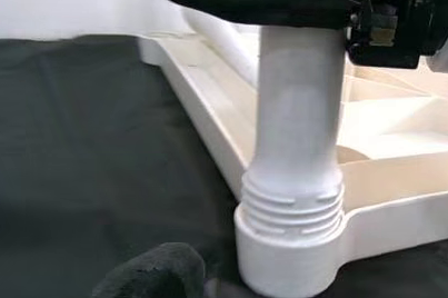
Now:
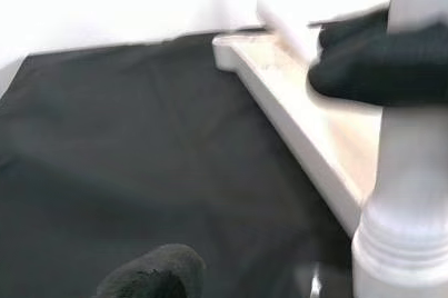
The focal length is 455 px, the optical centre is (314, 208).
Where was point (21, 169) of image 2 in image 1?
out of view
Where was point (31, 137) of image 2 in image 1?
out of view
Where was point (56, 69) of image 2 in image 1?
out of view
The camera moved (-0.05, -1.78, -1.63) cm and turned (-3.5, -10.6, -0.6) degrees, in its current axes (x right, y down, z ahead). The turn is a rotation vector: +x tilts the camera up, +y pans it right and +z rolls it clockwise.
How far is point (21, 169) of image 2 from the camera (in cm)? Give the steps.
Same point in image 1: out of view, so can't triangulate
Depth ≈ 36.2 cm
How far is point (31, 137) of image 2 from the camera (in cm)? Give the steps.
Same point in image 1: out of view, so can't triangulate
Depth ≈ 41.1 cm
